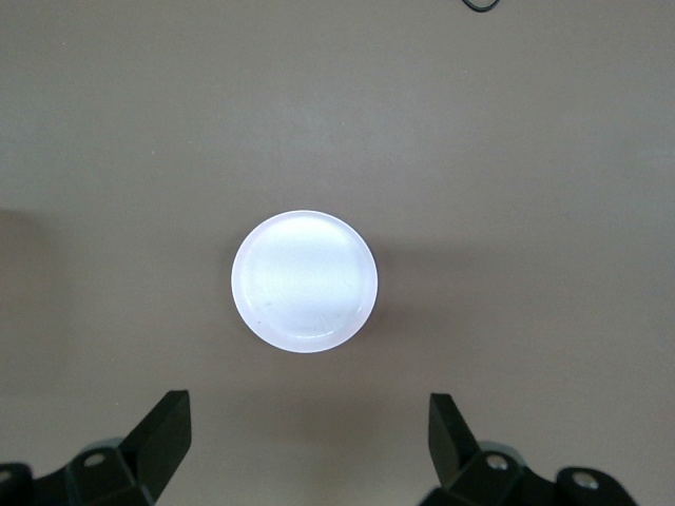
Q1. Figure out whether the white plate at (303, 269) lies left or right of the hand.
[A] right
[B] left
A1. [B]

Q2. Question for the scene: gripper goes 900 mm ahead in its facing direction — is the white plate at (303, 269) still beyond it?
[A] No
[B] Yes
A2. [A]

